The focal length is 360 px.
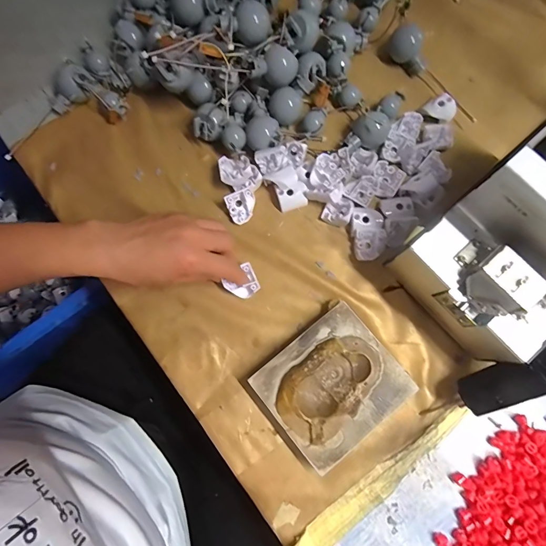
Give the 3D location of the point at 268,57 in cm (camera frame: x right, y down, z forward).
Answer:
(-0.5, -21.8, 36.3)

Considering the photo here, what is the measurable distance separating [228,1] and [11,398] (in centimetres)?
49.7

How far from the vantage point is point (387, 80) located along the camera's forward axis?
42.3 cm

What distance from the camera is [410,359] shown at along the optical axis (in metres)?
0.344

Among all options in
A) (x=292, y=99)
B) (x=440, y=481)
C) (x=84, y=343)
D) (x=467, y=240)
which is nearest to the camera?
(x=467, y=240)

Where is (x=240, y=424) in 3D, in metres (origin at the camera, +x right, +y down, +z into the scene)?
(-0.031, 0.144, 0.340)

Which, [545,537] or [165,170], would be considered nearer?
[545,537]

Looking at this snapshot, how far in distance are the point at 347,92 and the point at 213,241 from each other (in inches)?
9.13

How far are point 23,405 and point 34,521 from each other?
238 mm

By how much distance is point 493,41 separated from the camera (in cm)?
43.9

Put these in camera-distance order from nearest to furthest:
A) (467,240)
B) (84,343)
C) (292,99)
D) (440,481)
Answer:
(467,240) < (440,481) < (292,99) < (84,343)

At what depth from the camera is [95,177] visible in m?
0.399

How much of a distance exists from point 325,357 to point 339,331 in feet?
0.093

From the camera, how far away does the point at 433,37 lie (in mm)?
428

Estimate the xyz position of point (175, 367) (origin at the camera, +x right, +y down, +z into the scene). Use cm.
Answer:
(-9.6, 9.4, 35.3)

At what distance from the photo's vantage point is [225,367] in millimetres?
350

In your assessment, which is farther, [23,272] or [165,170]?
[165,170]

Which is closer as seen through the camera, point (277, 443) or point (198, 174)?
point (277, 443)

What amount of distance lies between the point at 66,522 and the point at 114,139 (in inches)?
13.63

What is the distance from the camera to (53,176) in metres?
0.421

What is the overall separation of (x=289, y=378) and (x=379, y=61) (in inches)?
14.89

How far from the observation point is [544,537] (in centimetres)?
29.5

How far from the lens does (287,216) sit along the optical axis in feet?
1.244
